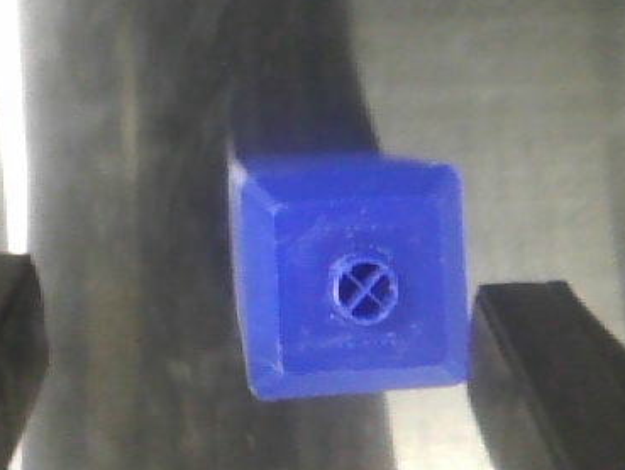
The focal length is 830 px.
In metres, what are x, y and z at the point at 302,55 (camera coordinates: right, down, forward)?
(-0.003, -0.049, 0.228)

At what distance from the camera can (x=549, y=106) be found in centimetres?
24.0

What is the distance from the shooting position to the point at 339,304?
0.535 ft

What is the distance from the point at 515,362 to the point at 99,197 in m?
0.153

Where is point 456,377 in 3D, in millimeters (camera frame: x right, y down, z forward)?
(28, 28, 177)

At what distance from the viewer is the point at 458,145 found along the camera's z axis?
0.238 meters

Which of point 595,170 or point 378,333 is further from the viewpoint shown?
point 595,170

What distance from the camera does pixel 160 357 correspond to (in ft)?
0.783

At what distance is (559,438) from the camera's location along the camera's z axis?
0.089m

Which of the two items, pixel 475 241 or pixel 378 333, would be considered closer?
pixel 378 333

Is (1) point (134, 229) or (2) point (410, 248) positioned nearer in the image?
(2) point (410, 248)

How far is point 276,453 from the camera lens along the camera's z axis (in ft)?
0.811

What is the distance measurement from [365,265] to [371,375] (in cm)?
2.2

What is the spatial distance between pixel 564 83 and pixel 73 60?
136mm

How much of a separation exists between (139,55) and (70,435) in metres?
0.108

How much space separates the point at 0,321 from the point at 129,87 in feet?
0.452

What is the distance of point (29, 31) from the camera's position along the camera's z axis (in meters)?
0.218

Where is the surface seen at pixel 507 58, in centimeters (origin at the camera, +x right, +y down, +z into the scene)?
(5.4, -4.9, 23.6)

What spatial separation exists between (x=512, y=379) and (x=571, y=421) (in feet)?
0.036

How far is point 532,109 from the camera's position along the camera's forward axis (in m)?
0.240

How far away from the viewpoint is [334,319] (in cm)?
16.8
